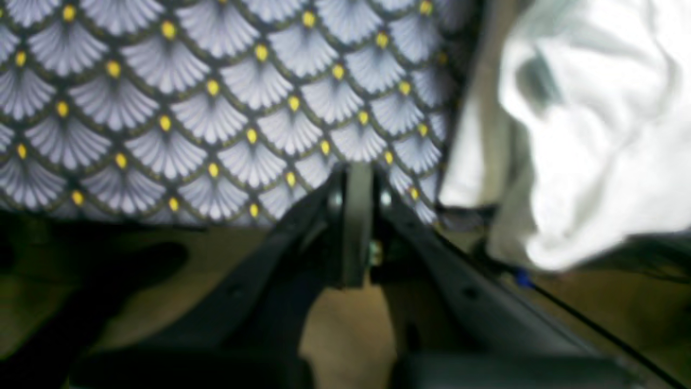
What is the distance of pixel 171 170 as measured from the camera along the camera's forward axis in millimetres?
144

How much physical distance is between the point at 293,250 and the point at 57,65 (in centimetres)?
13.4

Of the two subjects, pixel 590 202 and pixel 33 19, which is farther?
pixel 590 202

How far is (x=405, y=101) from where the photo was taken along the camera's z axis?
0.548 ft

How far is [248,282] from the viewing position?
6.7 centimetres

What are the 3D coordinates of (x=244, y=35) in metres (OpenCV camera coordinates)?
(-0.050, -0.075, 0.136)

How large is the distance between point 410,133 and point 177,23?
4.98 inches

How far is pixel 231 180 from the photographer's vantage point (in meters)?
0.153

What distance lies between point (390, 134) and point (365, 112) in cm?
2.0

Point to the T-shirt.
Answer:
(594,134)

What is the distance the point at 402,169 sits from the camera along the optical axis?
7.09 inches

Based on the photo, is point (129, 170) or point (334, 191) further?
point (129, 170)

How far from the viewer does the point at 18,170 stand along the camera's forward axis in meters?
0.126

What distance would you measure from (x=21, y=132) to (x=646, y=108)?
0.973 feet

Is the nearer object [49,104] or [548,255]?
[49,104]

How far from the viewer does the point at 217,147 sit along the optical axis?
0.147 meters

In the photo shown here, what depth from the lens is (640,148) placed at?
0.155 metres

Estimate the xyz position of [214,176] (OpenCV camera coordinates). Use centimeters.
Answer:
(-7.0, -1.1, 15.0)
